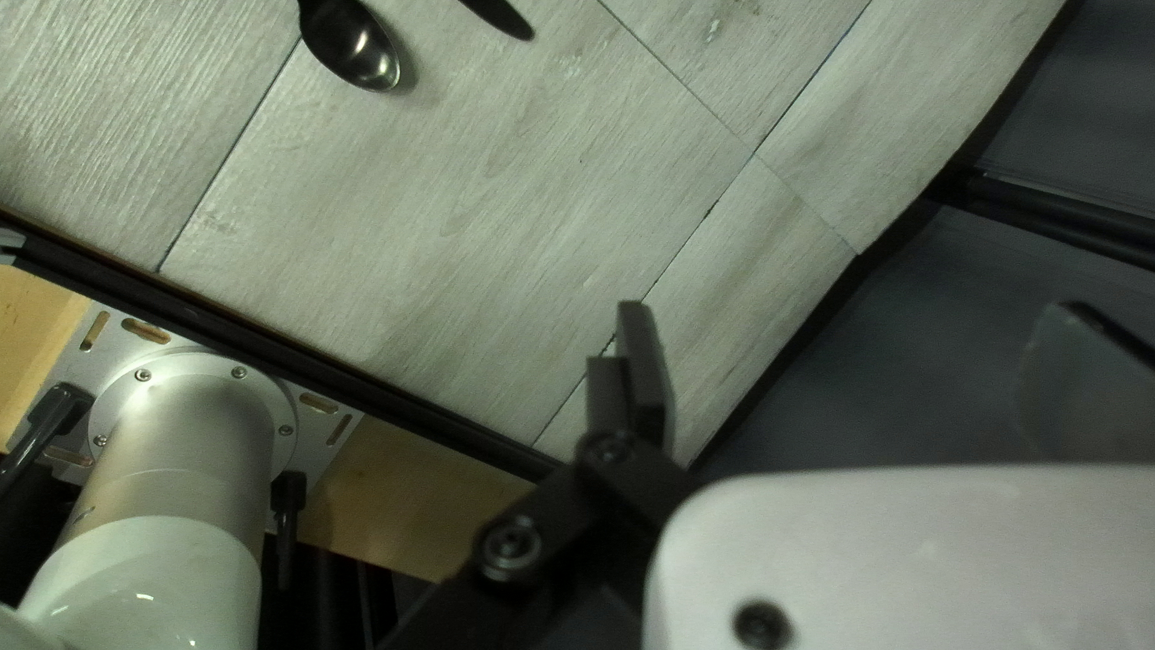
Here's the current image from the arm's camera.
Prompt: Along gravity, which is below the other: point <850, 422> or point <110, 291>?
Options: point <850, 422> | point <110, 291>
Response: point <110, 291>

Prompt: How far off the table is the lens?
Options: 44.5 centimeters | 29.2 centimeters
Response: 44.5 centimeters

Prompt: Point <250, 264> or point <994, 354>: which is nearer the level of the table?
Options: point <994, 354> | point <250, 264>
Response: point <250, 264>

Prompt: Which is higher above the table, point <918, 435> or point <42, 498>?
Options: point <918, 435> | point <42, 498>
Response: point <918, 435>

